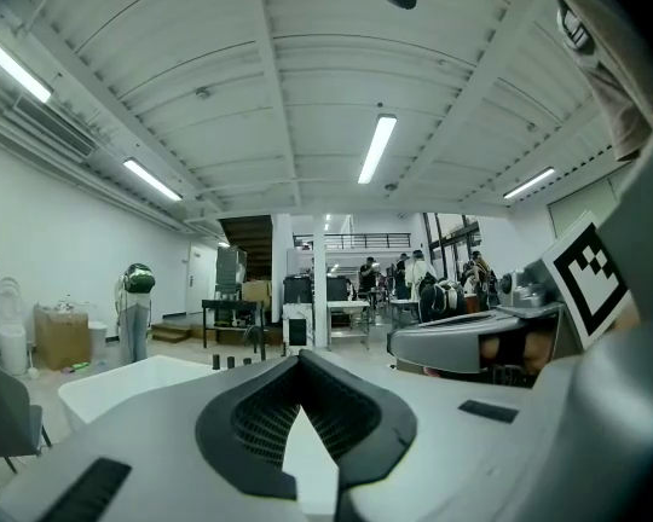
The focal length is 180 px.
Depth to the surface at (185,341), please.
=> Depth: 2835 millimeters.
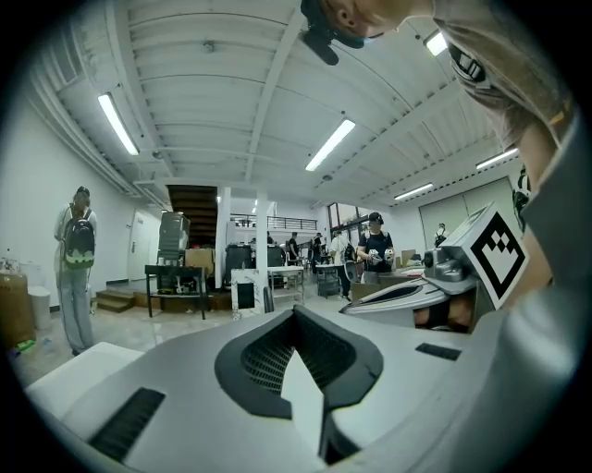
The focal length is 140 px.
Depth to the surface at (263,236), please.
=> Depth: 2989 millimeters.
